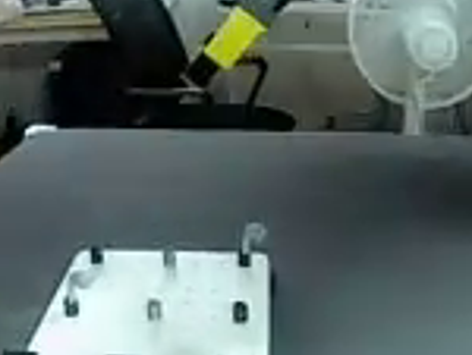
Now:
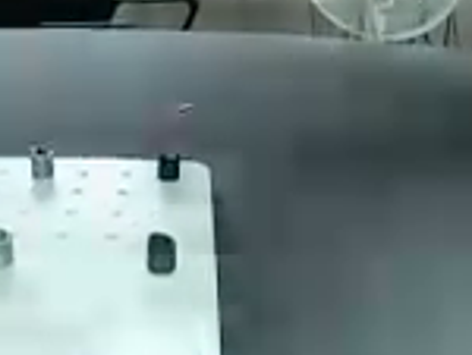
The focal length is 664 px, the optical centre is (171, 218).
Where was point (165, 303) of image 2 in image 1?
[243, 340]
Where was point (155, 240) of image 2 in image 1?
[237, 304]
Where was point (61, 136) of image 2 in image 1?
[175, 230]
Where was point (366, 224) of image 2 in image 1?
[359, 292]
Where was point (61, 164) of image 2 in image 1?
[180, 256]
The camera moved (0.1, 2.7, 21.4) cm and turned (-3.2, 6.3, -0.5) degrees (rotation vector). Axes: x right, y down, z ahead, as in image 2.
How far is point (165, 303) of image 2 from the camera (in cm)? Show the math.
Same point in image 1: (243, 340)
Lens distortion: small
Without the rotation = (243, 340) rotated by (3.2, -6.3, 0.5) degrees = (168, 302)
Shift in x = 168 - 165 = 3 px, too small to triangulate
Depth by eye ~ 21.8 cm
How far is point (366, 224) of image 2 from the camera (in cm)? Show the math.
Same point in image 1: (359, 292)
Lens distortion: too large to triangulate
Depth by eye ~ 28.4 cm
